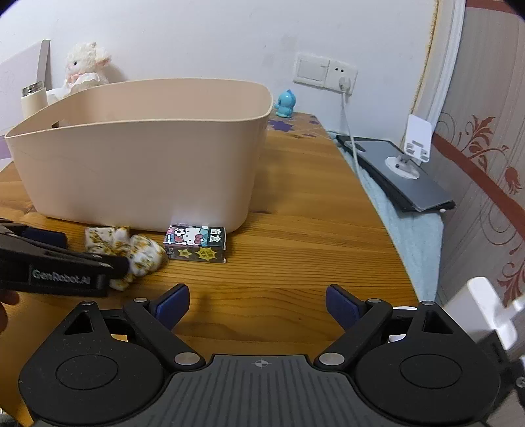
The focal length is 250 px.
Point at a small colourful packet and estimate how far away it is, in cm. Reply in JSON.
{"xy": [203, 243], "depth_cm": 19.4}
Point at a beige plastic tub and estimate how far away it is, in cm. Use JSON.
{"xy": [144, 154], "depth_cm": 15.3}
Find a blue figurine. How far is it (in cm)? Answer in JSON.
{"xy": [285, 104], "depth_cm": 53.9}
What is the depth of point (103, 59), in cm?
40.0
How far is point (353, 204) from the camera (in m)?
0.309
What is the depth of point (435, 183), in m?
0.508
